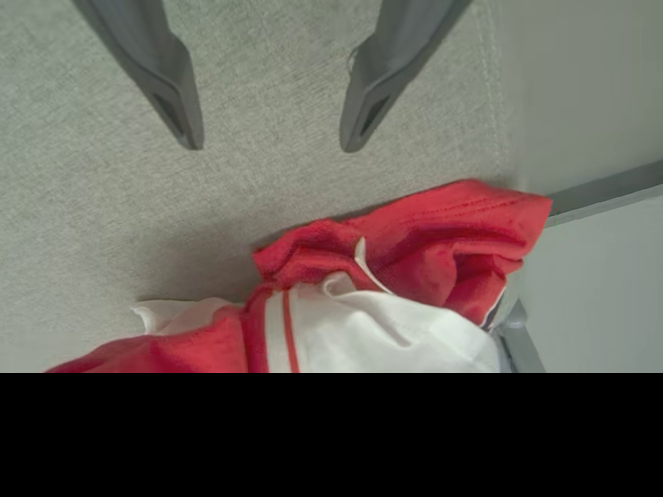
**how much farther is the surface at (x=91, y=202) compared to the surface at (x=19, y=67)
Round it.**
5 cm

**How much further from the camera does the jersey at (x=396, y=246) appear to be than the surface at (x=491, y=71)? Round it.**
3 cm

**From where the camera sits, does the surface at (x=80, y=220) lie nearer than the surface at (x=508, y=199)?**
yep

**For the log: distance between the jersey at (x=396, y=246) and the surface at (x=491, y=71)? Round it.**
10 cm

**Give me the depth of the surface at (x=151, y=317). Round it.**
21 cm

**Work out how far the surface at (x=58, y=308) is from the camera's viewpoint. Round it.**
21 cm

